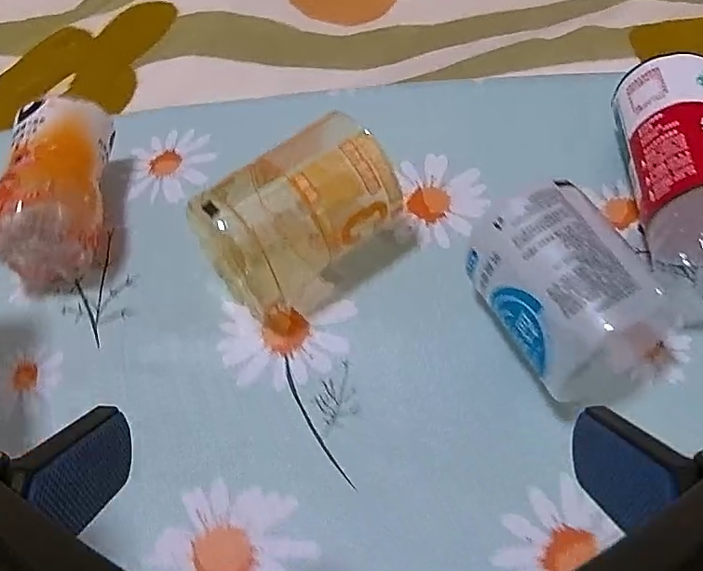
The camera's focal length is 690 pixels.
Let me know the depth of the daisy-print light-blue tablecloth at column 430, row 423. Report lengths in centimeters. 28.0 cm
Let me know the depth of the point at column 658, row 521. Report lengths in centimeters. 7.2 cm
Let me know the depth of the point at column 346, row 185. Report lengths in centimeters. 28.7 cm
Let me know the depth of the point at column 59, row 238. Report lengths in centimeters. 30.5 cm
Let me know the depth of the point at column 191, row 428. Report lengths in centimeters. 28.7 cm
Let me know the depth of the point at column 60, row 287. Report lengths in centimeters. 33.5 cm
